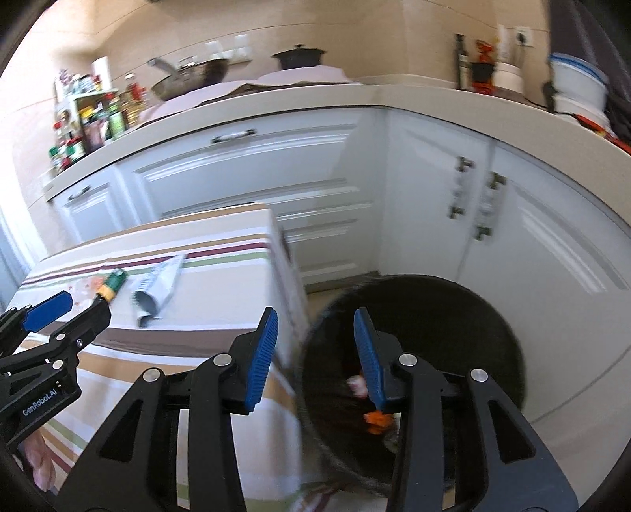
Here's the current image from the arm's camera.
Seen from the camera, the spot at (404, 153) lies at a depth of 560 millimeters.
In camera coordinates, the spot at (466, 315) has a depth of 283 millimeters.
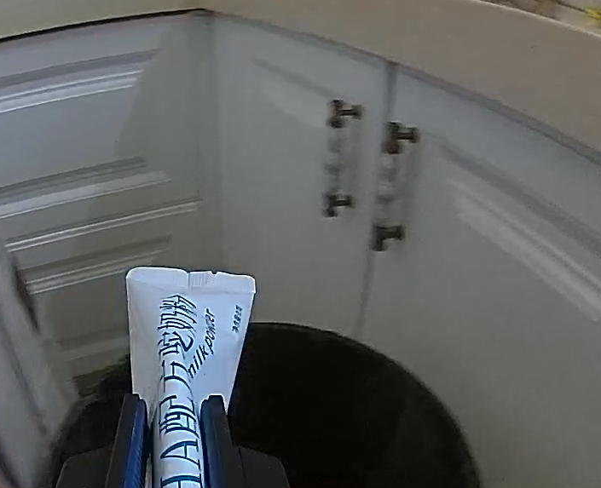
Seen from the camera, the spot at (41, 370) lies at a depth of 419 millimeters.
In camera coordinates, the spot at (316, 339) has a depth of 397 millimeters.
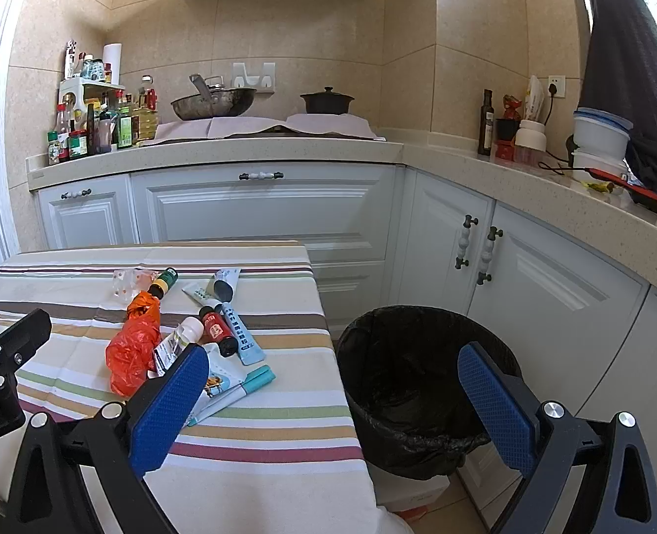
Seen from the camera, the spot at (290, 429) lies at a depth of 211 millimeters.
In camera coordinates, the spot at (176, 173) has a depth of 732 millimeters.
